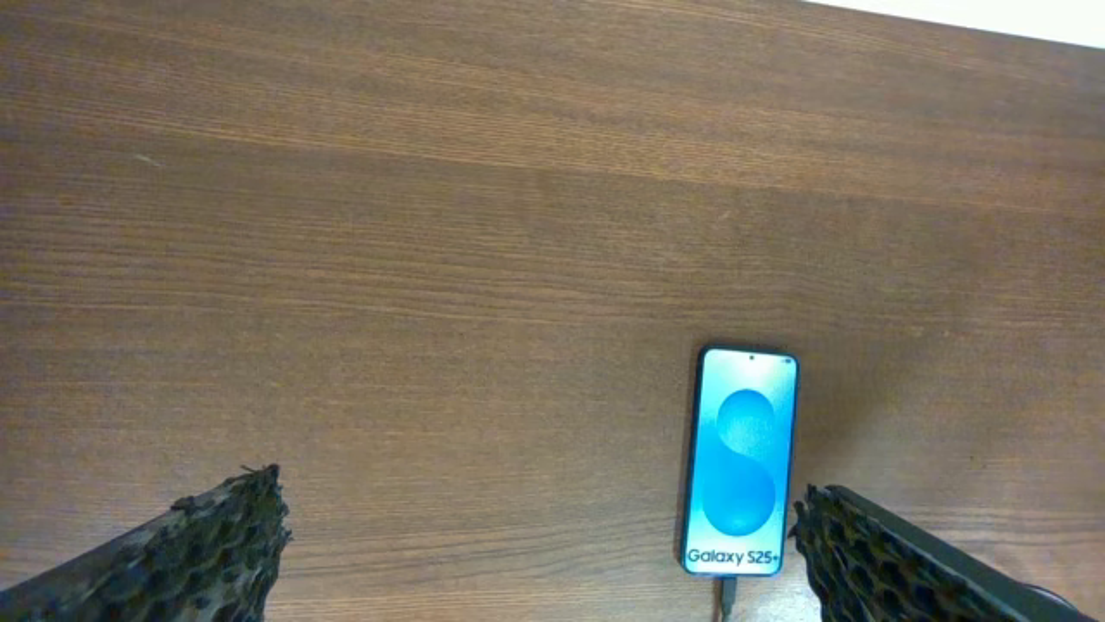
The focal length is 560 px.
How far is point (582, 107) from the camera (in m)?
0.389
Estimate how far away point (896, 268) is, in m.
0.436
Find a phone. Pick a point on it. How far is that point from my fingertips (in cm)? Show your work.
Where the fingertips would meet: at (547, 511), depth ~ 9.5 cm
Phone: at (746, 386), depth ~ 39.7 cm
Forward = object depth - fingertip depth = 39.7 - 9.5 = 30.2 cm
Right of the fingertips ~ 13.8 cm
Down from the fingertips ~ 1.8 cm
Straight-line distance = sqrt(forward**2 + right**2 + down**2) = sqrt(30.2**2 + 13.8**2 + 1.8**2) = 33.3 cm
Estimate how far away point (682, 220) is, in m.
0.401
